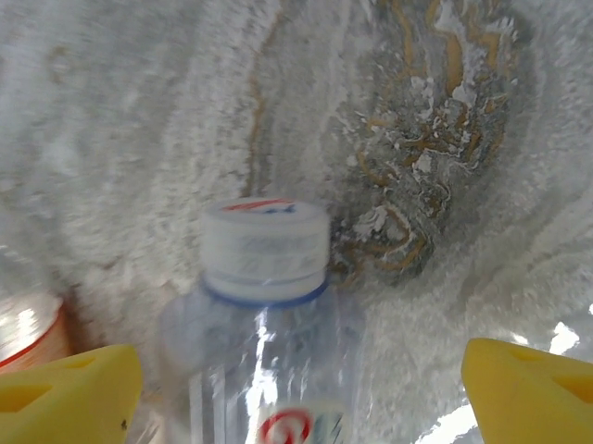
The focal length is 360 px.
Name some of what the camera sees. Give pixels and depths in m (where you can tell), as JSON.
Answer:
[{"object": "white cap", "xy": [264, 243], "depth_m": 0.096}, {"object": "clear plastic bottle", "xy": [264, 361]}]

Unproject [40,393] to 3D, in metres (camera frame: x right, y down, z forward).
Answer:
(-0.051, 0.034, 0.071)

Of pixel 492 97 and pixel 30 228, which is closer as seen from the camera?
pixel 492 97

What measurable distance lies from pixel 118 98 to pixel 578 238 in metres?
0.153

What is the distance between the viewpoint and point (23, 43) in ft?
0.462

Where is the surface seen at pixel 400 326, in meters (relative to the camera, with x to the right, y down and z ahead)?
(0.033, 0.033, 0.116)

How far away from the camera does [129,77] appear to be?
0.420 ft

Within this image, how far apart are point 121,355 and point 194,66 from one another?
90 millimetres

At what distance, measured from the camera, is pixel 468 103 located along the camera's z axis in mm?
94

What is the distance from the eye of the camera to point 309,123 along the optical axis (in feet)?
0.360

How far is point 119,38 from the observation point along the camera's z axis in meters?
0.125

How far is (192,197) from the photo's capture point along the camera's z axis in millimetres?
131

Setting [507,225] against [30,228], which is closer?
[507,225]

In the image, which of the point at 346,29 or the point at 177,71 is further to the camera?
the point at 177,71

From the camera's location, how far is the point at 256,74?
0.112m

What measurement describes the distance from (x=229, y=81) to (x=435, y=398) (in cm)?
12.3

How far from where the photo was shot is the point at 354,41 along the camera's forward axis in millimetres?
100

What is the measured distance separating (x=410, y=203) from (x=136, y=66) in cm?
10.4
